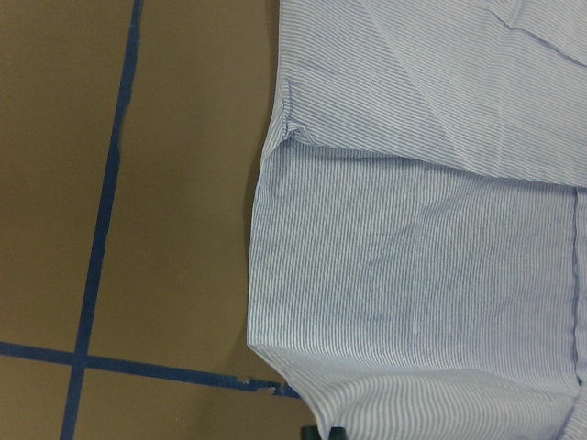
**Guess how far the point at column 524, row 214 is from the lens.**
13.5 inches

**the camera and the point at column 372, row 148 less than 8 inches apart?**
no

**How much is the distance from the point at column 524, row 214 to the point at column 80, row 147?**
13.9 inches

